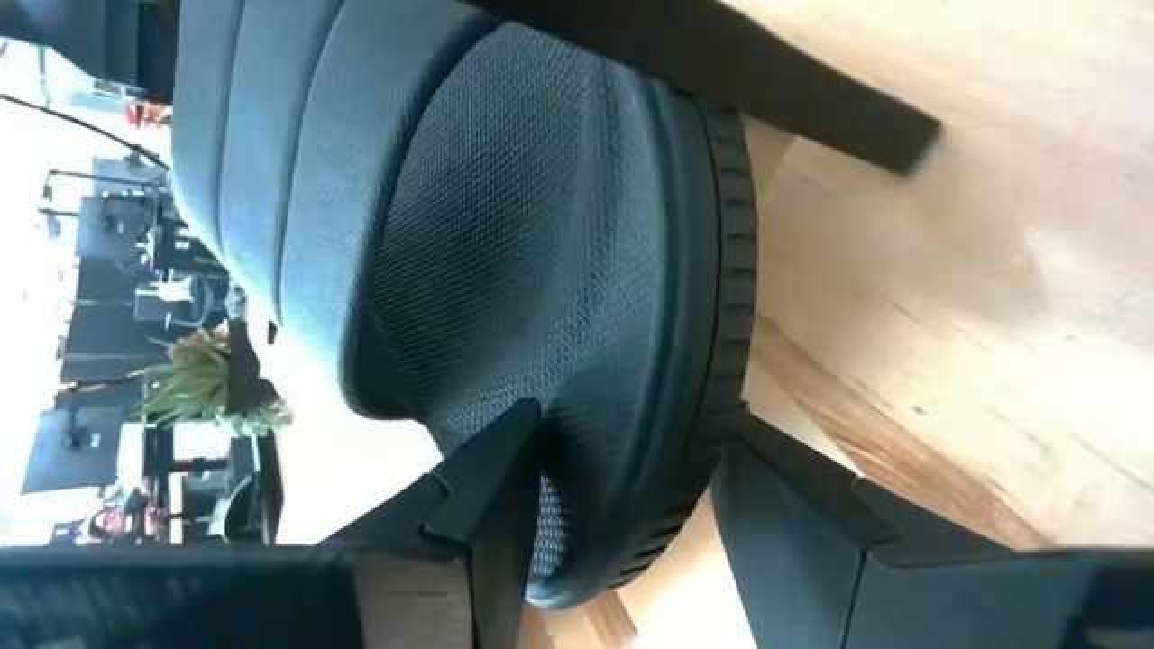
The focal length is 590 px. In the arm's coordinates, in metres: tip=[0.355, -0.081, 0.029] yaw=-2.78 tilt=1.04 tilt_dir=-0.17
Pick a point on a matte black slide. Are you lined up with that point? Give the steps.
Matte black slide: pixel (525, 271)
Where the gripper would land if lowered straight down: (634, 431)
Error right in the picture ≈ -0.005 m
Error up in the picture ≈ 0.030 m
Picture right, in the arm's axes = (cos(yaw), sin(yaw)) = (cos(-2.78), sin(-2.78)) = (-0.935, -0.354)
Picture up, in the arm's axes = (-sin(yaw), cos(yaw)) = (0.354, -0.935)
Move = error right × picture right + error up × picture up = -0.005 × (-0.935, -0.354) + 0.030 × (0.354, -0.935) = (0.015, -0.026) m
Goal = tip + move = (0.355, -0.081) + (0.015, -0.026) = (0.370, -0.107) m
Length of the move = √(0.015² + (-0.026)²) = 0.030 m
Lined up (within 0.02 m)? 0.030 ≥ 0.02, so no
